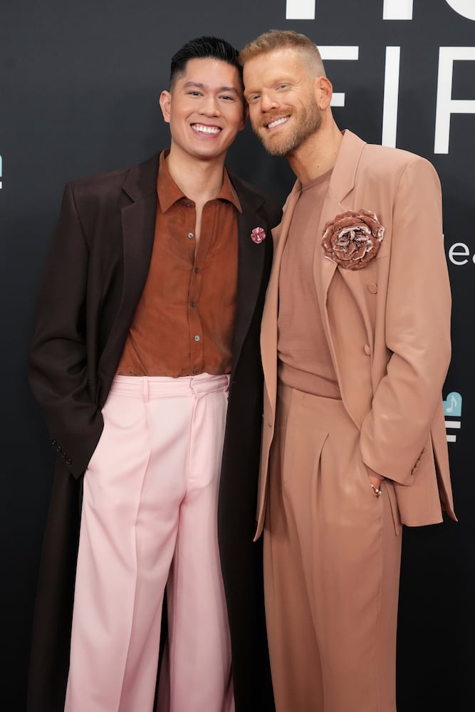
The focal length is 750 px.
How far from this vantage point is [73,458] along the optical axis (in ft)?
7.82

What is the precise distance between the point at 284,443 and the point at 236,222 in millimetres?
759

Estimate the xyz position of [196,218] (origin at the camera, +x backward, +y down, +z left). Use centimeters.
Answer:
(-246, -45, 14)

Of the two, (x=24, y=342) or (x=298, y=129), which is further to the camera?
(x=24, y=342)

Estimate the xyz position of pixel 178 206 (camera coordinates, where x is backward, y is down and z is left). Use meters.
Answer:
(-2.45, -0.49, 0.19)

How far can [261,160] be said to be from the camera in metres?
2.88

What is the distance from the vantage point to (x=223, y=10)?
2.77 metres

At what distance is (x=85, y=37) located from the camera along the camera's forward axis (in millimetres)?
2779

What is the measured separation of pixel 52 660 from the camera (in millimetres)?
2547

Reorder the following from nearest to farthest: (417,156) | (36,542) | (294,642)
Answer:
1. (417,156)
2. (294,642)
3. (36,542)

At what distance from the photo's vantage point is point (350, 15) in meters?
2.73

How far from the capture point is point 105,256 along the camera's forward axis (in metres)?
2.38

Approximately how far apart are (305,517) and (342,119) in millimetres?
1474

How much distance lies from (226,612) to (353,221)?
4.54 feet

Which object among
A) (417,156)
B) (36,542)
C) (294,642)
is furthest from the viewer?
(36,542)

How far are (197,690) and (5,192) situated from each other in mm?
1945

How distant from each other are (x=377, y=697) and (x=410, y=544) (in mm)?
816

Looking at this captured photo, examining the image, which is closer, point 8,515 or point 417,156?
point 417,156

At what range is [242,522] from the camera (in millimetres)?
2492

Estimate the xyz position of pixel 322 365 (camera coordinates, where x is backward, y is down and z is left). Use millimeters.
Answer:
(-2283, 29, -262)

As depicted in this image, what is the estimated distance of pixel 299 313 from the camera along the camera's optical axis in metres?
2.34

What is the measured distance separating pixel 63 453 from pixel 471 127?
186cm

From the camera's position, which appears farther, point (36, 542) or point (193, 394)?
point (36, 542)
